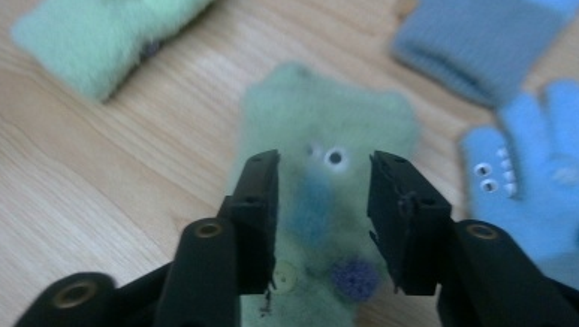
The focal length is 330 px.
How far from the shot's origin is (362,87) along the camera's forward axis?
0.154 m

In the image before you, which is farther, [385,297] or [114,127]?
[114,127]

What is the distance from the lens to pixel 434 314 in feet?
0.405

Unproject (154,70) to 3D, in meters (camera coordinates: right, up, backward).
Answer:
(-0.066, 0.045, -0.159)

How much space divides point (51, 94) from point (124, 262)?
9.1 centimetres

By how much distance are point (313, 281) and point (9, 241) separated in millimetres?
130

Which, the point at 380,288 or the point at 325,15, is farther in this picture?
the point at 325,15

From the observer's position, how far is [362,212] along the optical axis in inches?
3.84

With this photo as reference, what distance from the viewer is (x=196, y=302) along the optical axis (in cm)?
4.8

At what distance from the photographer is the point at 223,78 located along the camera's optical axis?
15.7 centimetres

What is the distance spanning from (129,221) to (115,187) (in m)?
0.017

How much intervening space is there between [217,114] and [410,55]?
0.302ft

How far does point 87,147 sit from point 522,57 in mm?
199

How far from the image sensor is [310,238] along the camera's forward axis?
9.6 cm

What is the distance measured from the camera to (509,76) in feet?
0.449

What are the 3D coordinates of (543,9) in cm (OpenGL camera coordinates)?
(12.0, 7.3, -15.1)

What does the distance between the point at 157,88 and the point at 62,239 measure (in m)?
0.077

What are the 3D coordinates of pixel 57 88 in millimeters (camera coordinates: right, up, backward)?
(-112, 36, -157)

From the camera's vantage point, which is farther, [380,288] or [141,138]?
[141,138]

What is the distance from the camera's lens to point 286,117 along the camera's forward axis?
99 millimetres

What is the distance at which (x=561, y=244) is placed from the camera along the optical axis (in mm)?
119
